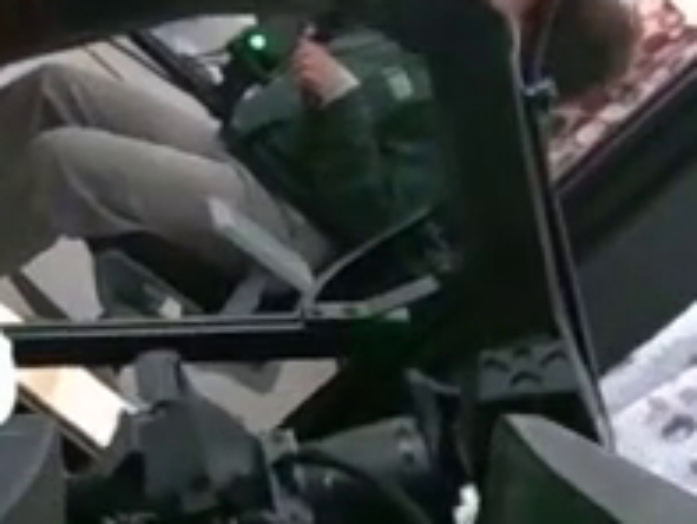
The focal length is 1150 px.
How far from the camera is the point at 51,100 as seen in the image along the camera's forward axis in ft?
6.856

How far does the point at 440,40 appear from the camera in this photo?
505 mm

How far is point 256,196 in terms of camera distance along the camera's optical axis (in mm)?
2163

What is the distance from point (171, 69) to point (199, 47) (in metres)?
0.064

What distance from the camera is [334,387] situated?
0.657m

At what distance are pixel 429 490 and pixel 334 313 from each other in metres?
0.150

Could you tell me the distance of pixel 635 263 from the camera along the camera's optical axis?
3.605 metres

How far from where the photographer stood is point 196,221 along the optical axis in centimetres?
212.8

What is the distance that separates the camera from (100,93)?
209.3cm

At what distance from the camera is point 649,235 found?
3.652 m

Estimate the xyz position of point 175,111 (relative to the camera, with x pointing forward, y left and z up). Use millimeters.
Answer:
(2132, 329, 281)

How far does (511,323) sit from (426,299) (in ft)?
0.355

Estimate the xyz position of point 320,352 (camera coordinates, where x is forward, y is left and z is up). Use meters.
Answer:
(0.642, 0.018, -0.050)

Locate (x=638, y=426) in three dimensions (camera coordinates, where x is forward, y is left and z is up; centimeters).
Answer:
(304.3, -72.4, -42.0)

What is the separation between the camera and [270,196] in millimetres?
2156

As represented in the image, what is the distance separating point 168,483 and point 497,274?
0.175 meters
